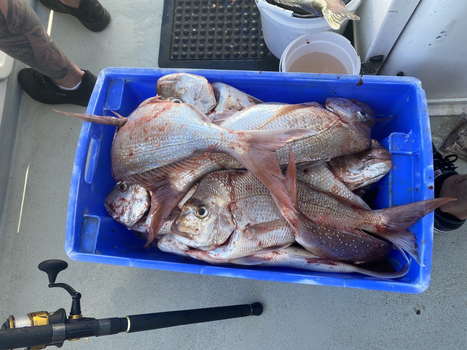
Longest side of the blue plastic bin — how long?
About 76.9 cm
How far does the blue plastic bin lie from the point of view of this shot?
About 85.4 cm
